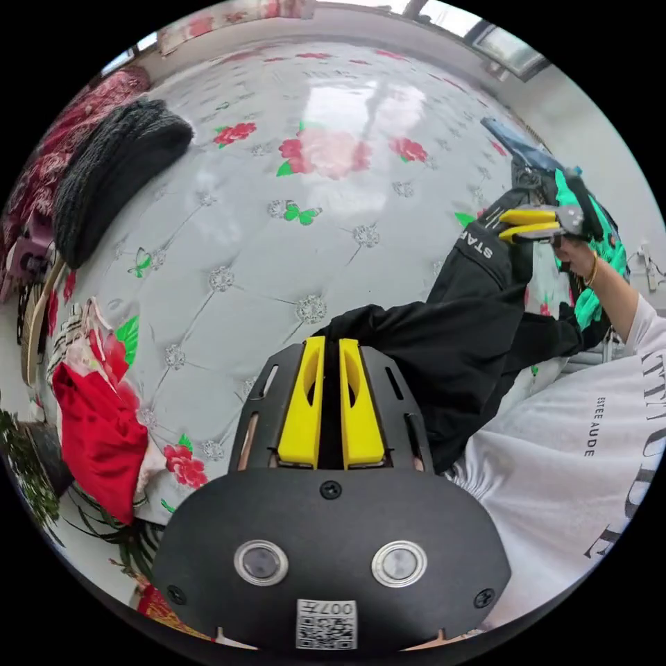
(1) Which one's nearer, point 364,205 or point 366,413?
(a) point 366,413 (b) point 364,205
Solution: (a)
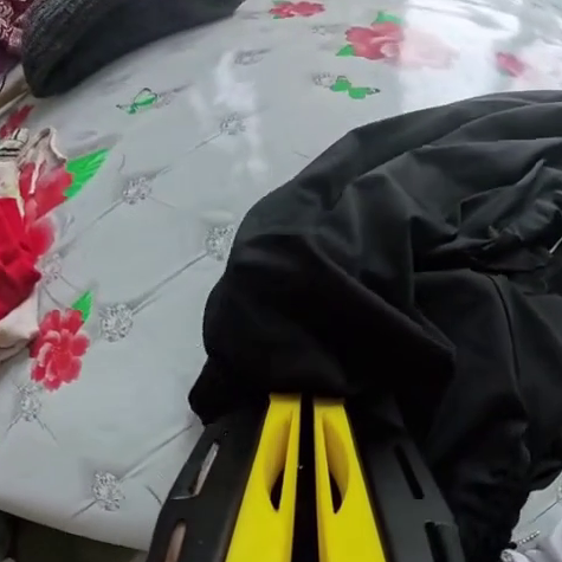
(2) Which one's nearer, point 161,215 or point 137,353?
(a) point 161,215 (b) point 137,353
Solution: (b)
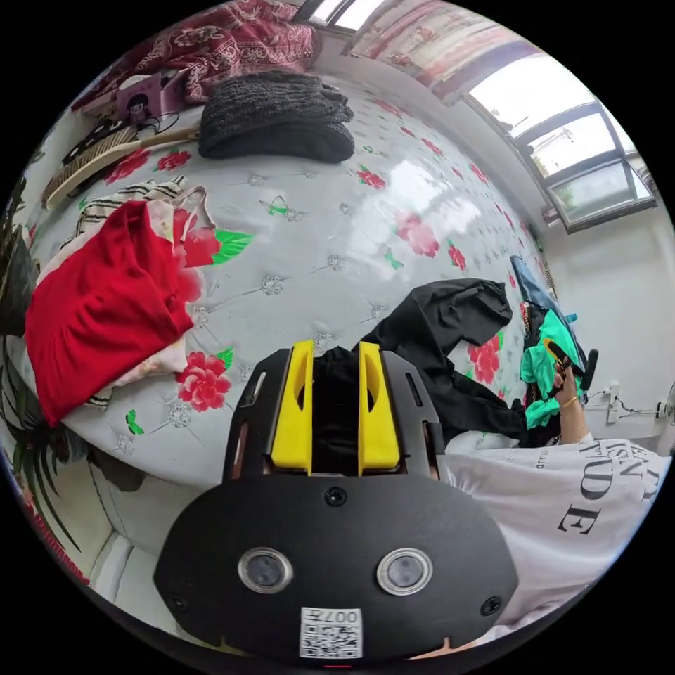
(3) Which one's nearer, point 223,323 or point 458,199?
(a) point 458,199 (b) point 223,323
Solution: (b)
